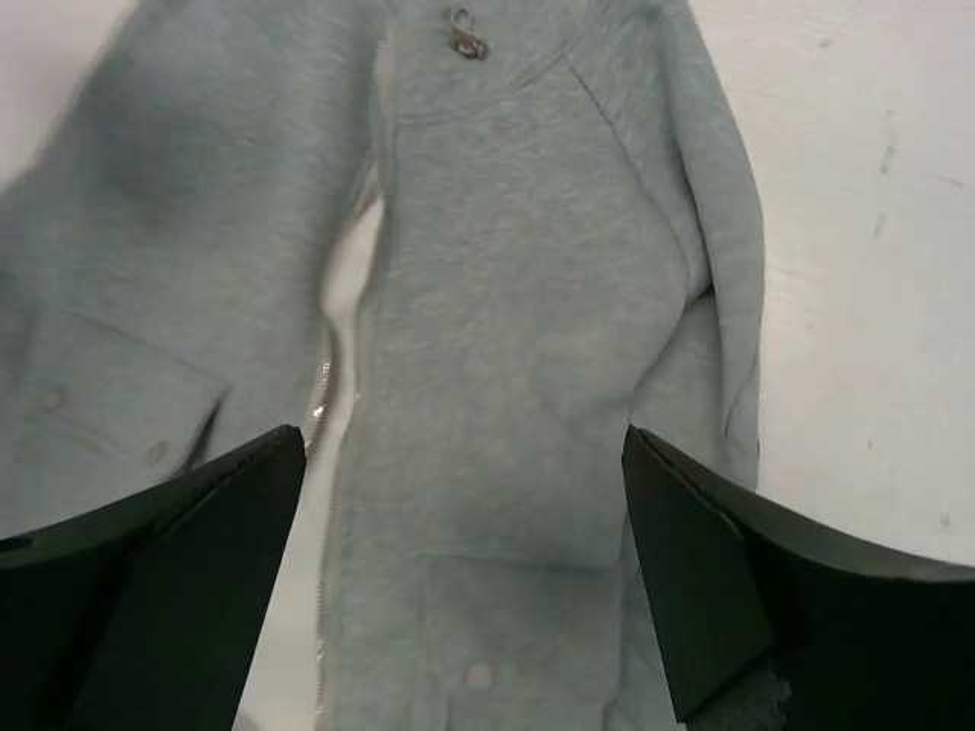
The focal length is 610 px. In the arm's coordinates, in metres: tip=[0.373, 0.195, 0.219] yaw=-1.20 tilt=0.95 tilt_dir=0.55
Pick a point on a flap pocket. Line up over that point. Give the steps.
Flap pocket: pixel (523, 640)
Where the gripper would land: (564, 413)
Offset right in the picture ≈ -0.022 m
Offset up in the picture ≈ -0.129 m
Picture right, in the arm's axes = (cos(yaw), sin(yaw)) = (cos(-1.20), sin(-1.20)) = (0.362, -0.932)
Picture up, in the arm's axes = (-sin(yaw), cos(yaw)) = (0.932, 0.362)
Move = offset right * picture right + offset up * picture up = -0.022 * (0.362, -0.932) + (-0.129) * (0.932, 0.362) = (-0.128, -0.026) m
Target = tip + move = (0.373, 0.195) + (-0.128, -0.026) = (0.245, 0.169) m
Distance to move = sqrt((-0.128)^2 + (-0.026)^2) = 0.131 m
Lined up already (within 0.02 m)? 0.131 >= 0.02, so no
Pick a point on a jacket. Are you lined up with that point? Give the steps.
Jacket: pixel (564, 290)
Where the gripper would land: (564, 413)
Offset right in the picture ≈ 0.000 m
Offset up in the picture ≈ 0.067 m
Picture right, in the arm's axes = (cos(yaw), sin(yaw)) = (cos(-1.20), sin(-1.20)) = (0.362, -0.932)
Picture up, in the arm's axes = (-sin(yaw), cos(yaw)) = (0.932, 0.362)
Move = offset right * picture right + offset up * picture up = 0.000 * (0.362, -0.932) + 0.067 * (0.932, 0.362) = (0.062, 0.024) m
Target = tip + move = (0.373, 0.195) + (0.062, 0.024) = (0.435, 0.219) m
Distance to move = sqrt(0.062^2 + 0.024^2) = 0.066 m
Lined up (within 0.02 m)? 0.066 >= 0.02, so no
